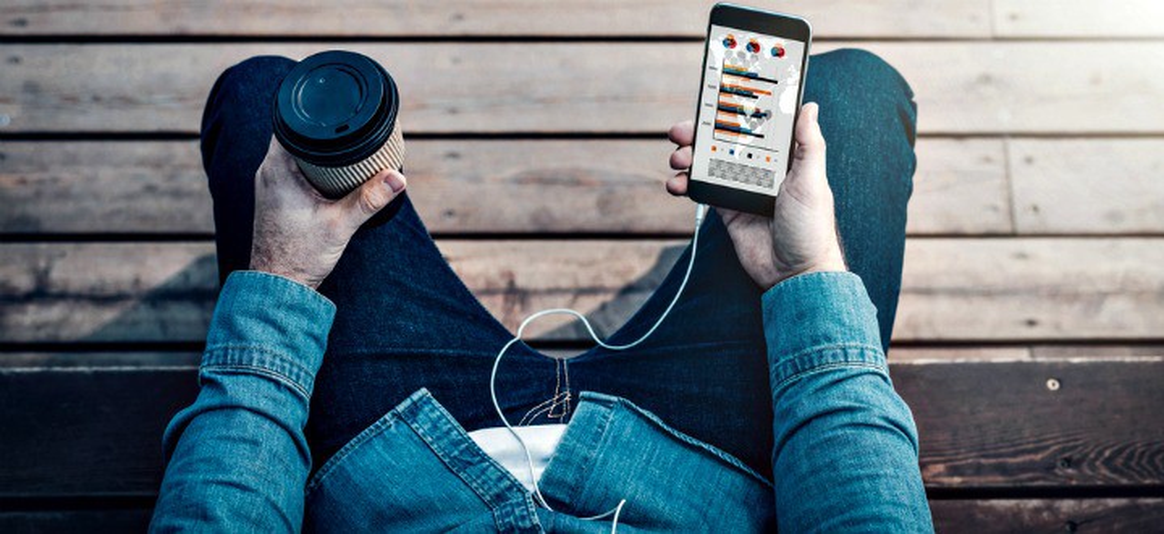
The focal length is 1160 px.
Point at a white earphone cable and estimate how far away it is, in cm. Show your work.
Position in the image: (600, 343)
Opposite edges: (522, 450), (700, 204)
Span in pixels = √((700 - 522)² + (450 - 204)²) = 304 px
True span ≈ 26.4 cm
Distance from the camera = focal length · true span / span in pixels = 1160 · 26.4 / 304 = 100.7 cm
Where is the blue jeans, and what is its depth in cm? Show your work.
Position in the image: (464, 337)
Opposite edges: (222, 274), (901, 259)
Span in pixels = √((901 - 222)² + (274 - 259)²) = 679 px
True span ≈ 57.4 cm
Distance from the camera = focal length · true span / span in pixels = 1160 · 57.4 / 679 = 98.1 cm
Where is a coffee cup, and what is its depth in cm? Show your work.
Position in the image: (340, 120)
Opposite edges: (320, 52), (358, 186)
Span in pixels = √((358 - 320)² + (186 - 52)²) = 139 px
True span ≈ 10.4 cm
Distance from the camera = focal length · true span / span in pixels = 1160 · 10.4 / 139 = 86.8 cm
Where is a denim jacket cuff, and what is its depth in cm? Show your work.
Position in the image: (269, 327)
Opposite edges: (214, 313), (325, 343)
Span in pixels = √((325 - 214)² + (343 - 313)²) = 115 px
True span ≈ 9.0 cm
Distance from the camera = focal length · true span / span in pixels = 1160 · 9.0 / 115 = 90.8 cm
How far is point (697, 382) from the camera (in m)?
0.96
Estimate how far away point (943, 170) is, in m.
1.29
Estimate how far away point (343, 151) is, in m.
0.86
